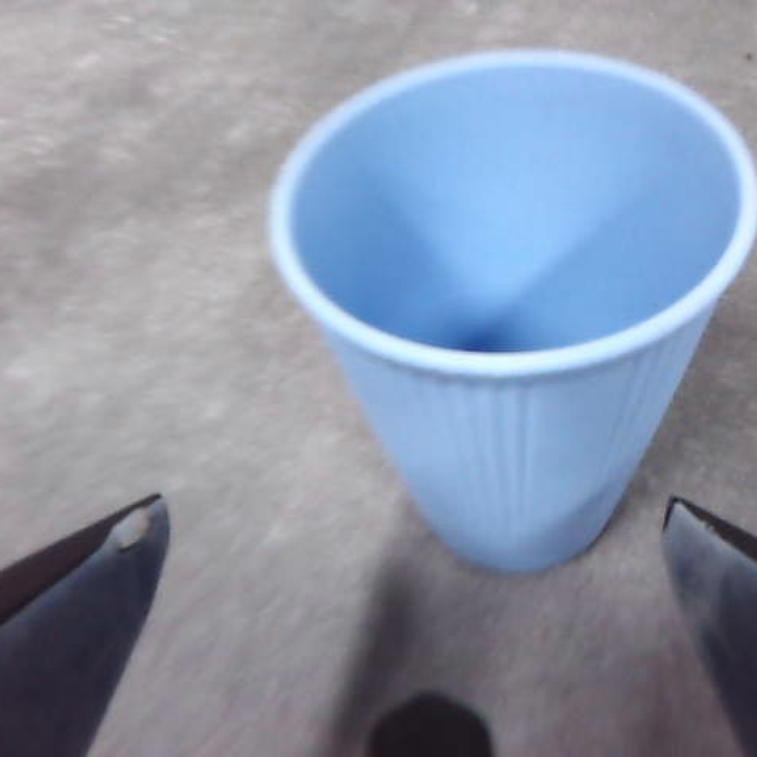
Q1. sideways offset the cup located at x=519, y=316 vs gripper
A1. 2.7 centimetres right.

Q2. fingertips to the cup located at x=519, y=316, forward component along the tool axis only?
A2. About 6.4 centimetres.

Q3. Measure how far the cup located at x=519, y=316 sits above or below the gripper's centerline in the wrist view.
A3. 2.0 centimetres up.

